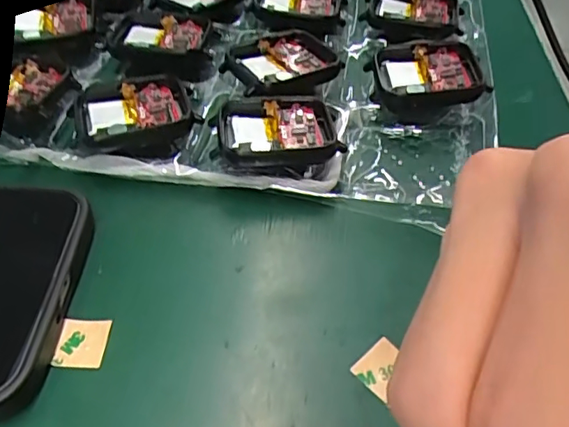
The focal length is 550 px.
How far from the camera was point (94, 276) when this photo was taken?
17.8 centimetres

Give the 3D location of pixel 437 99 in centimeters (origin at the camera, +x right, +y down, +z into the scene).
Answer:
(6.1, -4.6, 22.1)

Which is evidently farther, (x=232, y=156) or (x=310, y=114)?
(x=310, y=114)

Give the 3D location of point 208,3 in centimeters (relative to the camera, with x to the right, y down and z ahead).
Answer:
(-3.9, -10.7, 28.1)

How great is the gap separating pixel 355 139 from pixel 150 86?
0.284 feet

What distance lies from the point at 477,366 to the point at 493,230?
0.095ft

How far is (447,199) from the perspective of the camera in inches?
7.72

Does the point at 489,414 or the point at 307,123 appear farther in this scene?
the point at 307,123

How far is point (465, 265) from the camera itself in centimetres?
11.9

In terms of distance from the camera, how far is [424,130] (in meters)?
0.225

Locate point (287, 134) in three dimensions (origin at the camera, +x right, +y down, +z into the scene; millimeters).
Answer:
(1, -30, 209)

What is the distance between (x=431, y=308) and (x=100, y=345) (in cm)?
9.8

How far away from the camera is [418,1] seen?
0.280 meters

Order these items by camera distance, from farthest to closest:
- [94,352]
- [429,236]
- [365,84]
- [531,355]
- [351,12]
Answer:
[351,12] → [365,84] → [429,236] → [94,352] → [531,355]

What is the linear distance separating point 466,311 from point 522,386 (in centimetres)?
2.0

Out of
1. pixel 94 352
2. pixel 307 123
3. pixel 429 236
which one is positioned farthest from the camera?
pixel 307 123

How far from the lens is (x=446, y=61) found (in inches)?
9.35

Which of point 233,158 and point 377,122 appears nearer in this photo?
point 233,158

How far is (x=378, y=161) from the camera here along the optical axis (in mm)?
206

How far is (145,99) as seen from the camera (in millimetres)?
222

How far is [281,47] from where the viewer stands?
25.0cm

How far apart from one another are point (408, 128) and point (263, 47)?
7.6cm

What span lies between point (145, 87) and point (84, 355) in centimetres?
11.5
